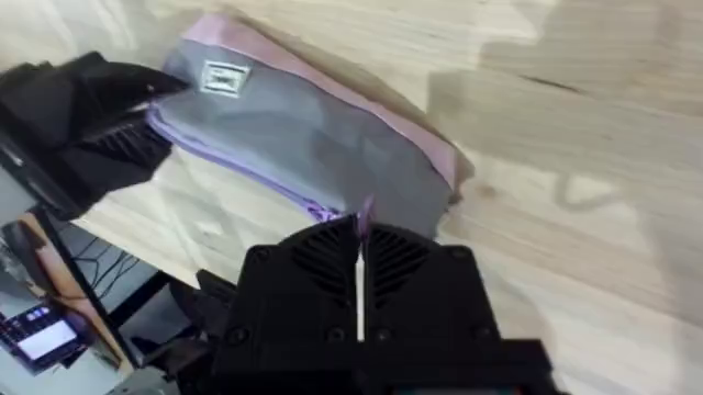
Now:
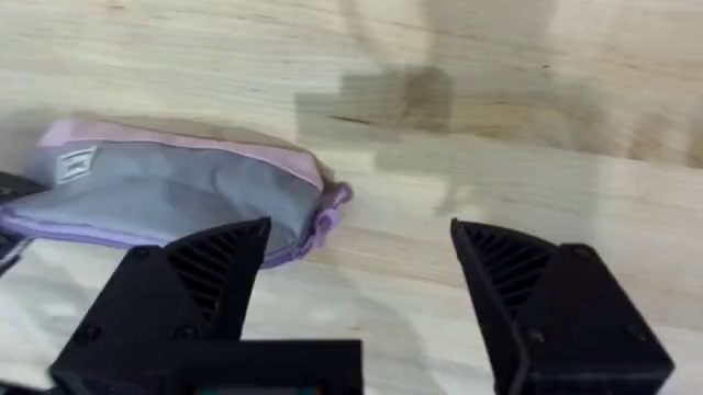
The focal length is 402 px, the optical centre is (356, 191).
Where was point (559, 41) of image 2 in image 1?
out of view
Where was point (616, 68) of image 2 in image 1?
out of view
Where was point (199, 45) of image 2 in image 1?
out of view
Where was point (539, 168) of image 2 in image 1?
out of view
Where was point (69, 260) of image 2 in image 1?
[220, 187]
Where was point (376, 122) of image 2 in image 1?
[585, 89]
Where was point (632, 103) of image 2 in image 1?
out of view
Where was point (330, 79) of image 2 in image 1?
[535, 28]
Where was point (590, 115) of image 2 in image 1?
out of view
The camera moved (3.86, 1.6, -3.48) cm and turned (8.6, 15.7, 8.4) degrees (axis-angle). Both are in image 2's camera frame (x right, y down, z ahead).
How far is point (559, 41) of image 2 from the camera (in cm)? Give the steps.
In image 1: out of view, so can't triangulate
Depth by eye ~ 23.4 cm
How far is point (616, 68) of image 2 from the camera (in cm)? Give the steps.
In image 1: out of view, so can't triangulate
Depth by eye ~ 23.6 cm
